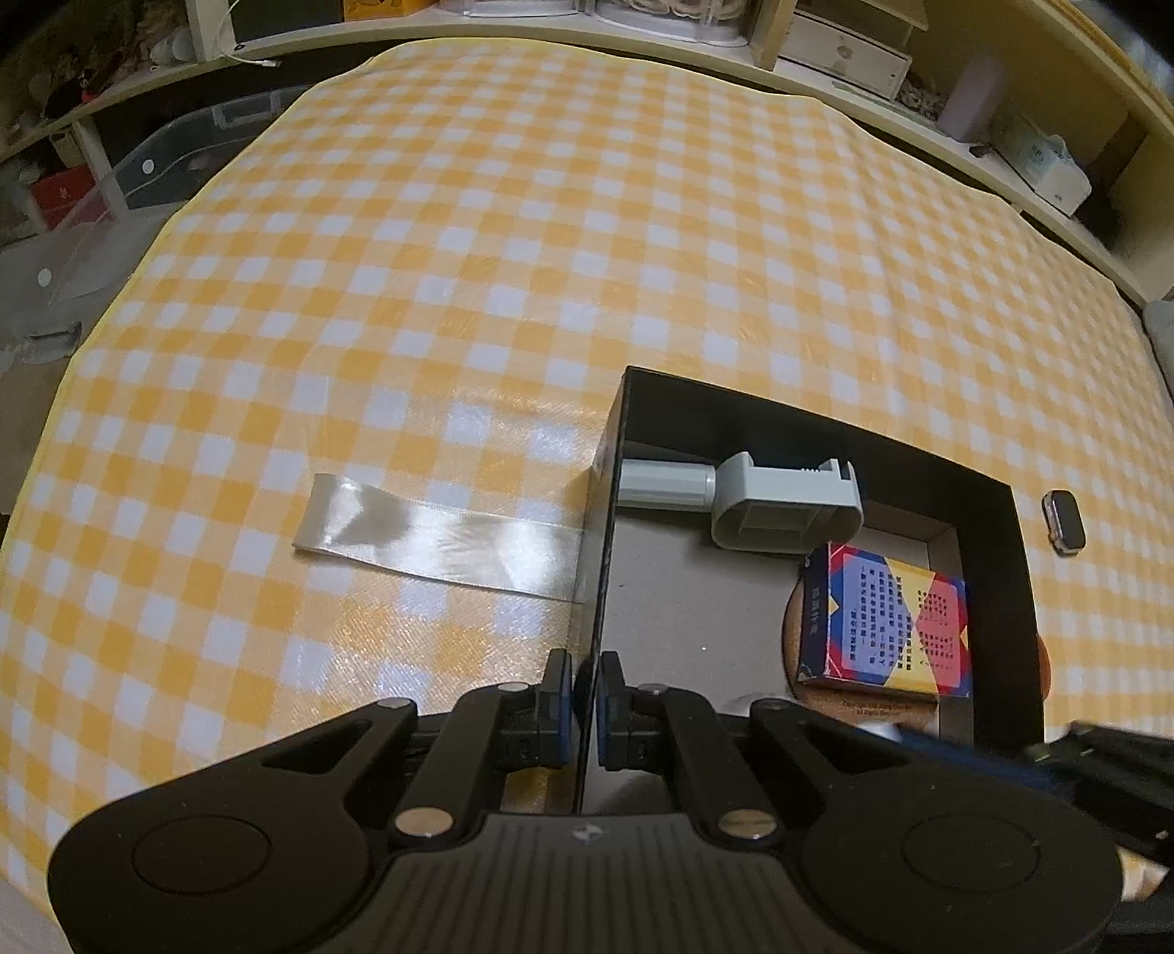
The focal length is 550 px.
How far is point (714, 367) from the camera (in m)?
0.272
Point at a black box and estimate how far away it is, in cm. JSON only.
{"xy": [662, 415], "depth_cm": 20.3}
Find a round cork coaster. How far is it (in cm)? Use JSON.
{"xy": [862, 710], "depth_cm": 20.9}
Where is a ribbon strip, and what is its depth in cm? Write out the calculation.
Location: (356, 521)
Edge pixels: (430, 578), (446, 507)
Size in pixels = sqrt((446 - 430)^2 + (578 - 507)^2) = 73 px
Physical size: about 3.0 cm
Distance from the camera = focal length * physical size / size in pixels = 550 * 3.0 / 73 = 22.6 cm
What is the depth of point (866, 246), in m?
0.326
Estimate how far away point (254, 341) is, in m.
0.232
